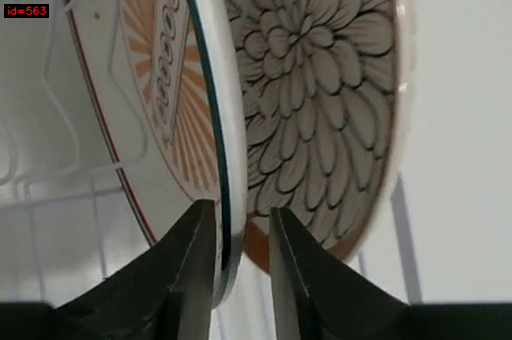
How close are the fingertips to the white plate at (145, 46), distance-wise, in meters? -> 0.086
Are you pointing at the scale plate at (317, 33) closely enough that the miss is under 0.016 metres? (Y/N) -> N
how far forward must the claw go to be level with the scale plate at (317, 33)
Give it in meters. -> 0.053
